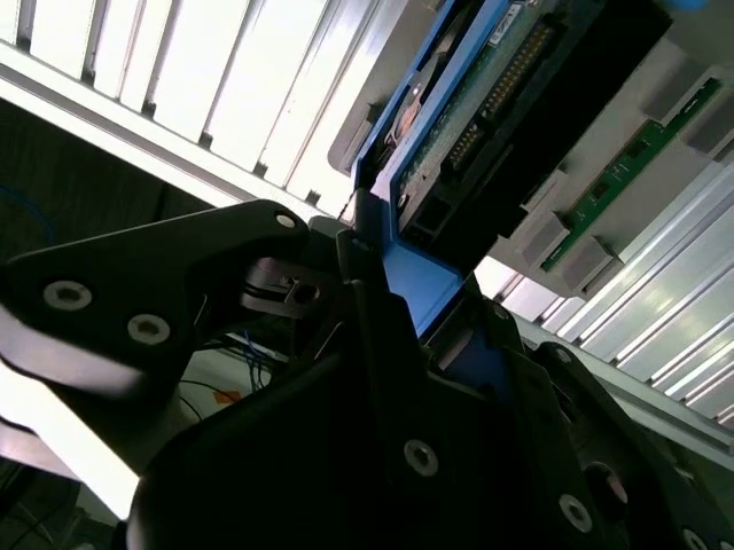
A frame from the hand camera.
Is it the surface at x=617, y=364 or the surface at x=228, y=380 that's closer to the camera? surface at x=617, y=364
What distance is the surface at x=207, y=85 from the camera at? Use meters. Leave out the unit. 0.280
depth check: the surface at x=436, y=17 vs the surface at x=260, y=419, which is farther surface at x=436, y=17
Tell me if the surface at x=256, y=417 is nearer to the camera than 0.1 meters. Yep.
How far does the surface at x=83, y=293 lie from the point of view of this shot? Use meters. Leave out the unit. 0.068
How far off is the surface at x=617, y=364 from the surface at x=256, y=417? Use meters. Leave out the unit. 0.380
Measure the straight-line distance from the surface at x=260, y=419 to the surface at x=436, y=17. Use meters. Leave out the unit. 0.239
